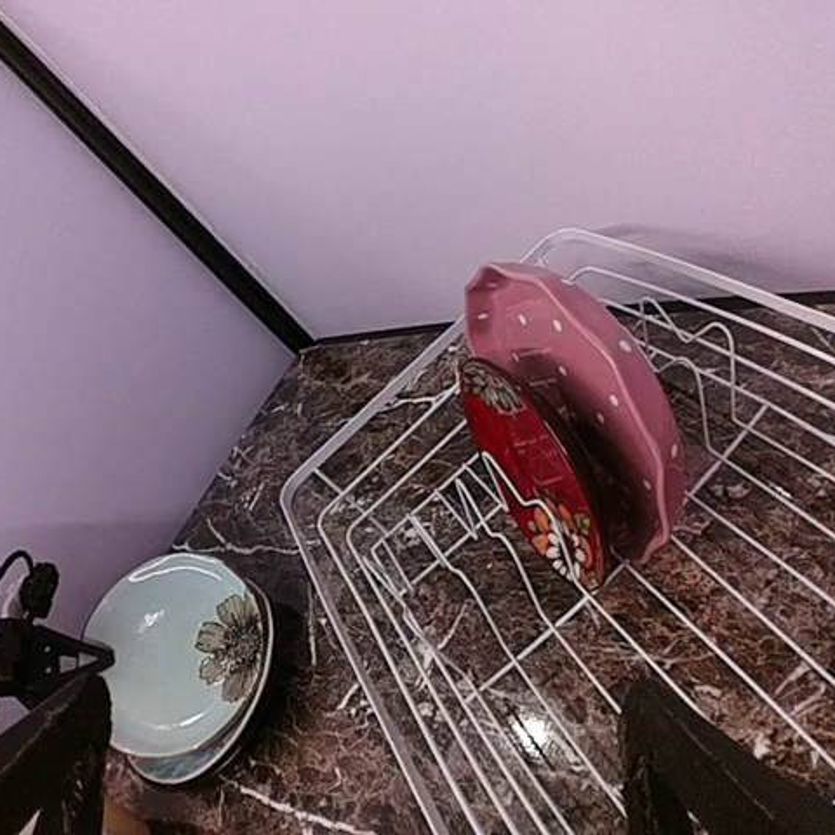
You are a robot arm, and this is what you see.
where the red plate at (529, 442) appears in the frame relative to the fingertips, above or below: Above
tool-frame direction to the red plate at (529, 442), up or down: Down
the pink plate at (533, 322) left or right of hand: Right
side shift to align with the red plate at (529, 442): 3.8 inches to the right
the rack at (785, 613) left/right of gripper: Right
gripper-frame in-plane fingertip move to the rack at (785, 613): 9.2 inches to the right, 4.9 inches down
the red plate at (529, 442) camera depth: 13.7 inches
